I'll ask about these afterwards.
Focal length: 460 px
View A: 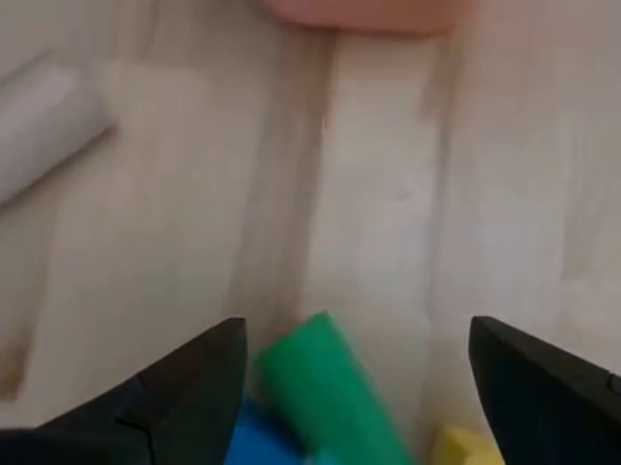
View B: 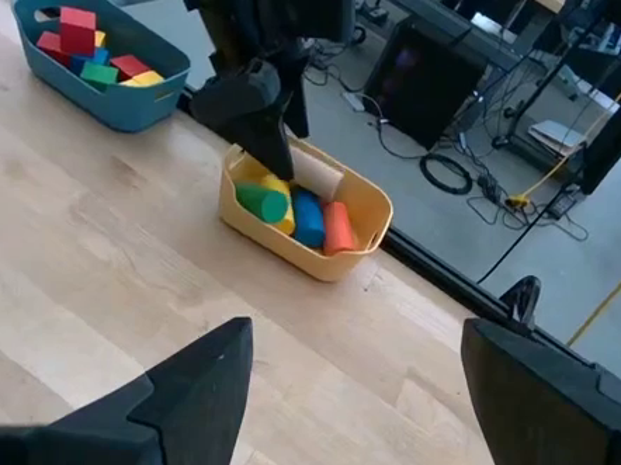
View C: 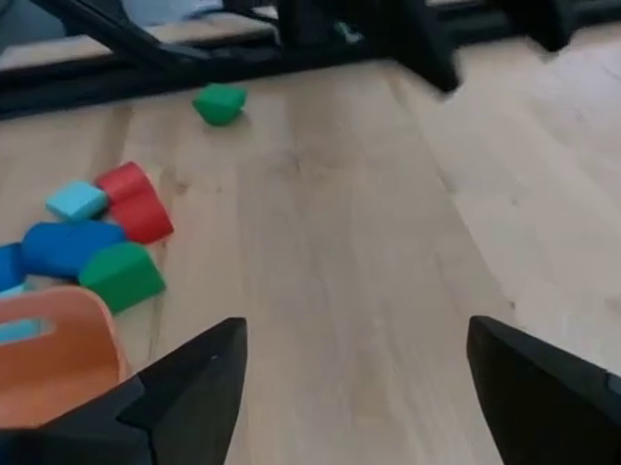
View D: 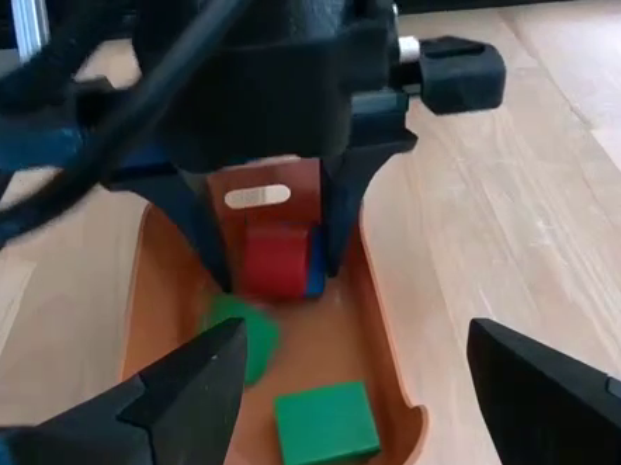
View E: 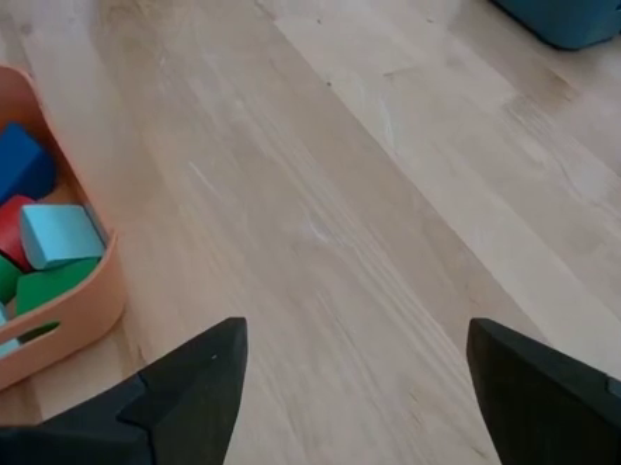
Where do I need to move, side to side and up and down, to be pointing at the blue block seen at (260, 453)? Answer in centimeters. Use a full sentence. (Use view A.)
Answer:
For a straight-on approach to the blue block seen at (260, 453), shift the end effector 2.7 cm left and 4.1 cm down.
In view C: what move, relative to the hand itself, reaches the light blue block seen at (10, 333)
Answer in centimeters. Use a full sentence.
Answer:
For the jaws to reach the light blue block seen at (10, 333), they need to travel 14.7 cm left, 4.8 cm down and 8.0 cm forward.
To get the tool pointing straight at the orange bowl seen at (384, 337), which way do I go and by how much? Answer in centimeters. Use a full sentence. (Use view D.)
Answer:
The planar move that aligns the end effector with the orange bowl seen at (384, 337) is 1.7 cm right and 4.2 cm down.
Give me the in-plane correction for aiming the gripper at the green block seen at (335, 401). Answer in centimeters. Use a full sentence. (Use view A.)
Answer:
Aiming the tool tip at the green block seen at (335, 401) without moving forward requires 0.6 cm left and 3.1 cm down.
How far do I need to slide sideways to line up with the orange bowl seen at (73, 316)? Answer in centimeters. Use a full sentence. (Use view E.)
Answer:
The arm's lateral step to align the jaws with the orange bowl seen at (73, 316) is 10.3 cm left.
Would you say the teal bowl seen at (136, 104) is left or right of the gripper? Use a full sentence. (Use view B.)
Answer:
To bring the tool in line with the teal bowl seen at (136, 104), nudge it left.
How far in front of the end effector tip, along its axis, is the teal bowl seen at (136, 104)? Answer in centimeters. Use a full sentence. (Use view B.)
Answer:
The approach depth from the fingertips to the teal bowl seen at (136, 104) is about 34.2 cm.
